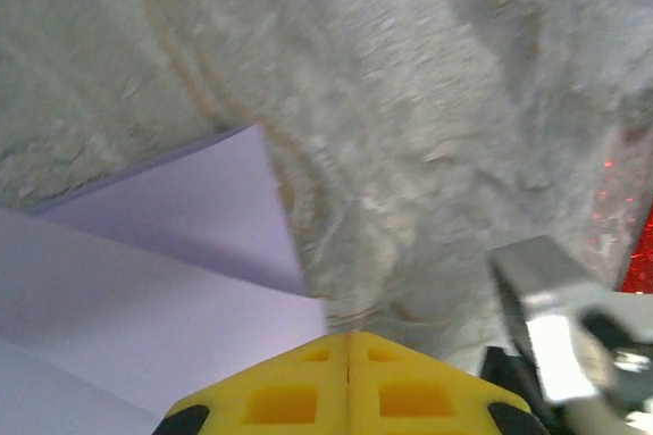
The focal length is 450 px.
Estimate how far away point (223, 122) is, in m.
0.120
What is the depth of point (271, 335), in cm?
14.6
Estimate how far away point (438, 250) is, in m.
0.201
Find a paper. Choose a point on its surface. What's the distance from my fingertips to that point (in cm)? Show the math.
Where the fingertips would meet: at (344, 358), depth ~ 9.3 cm
Paper: at (149, 326), depth ~ 11.7 cm
Ahead = object depth - fingertip depth = 11.7 - 9.3 = 2.4 cm
Right of the fingertips ~ -5.1 cm
Down from the fingertips ~ 0.1 cm
Total distance = sqrt(ahead**2 + right**2 + down**2) = sqrt(2.4**2 + (-5.1)**2 + 0.1**2) = 5.6 cm
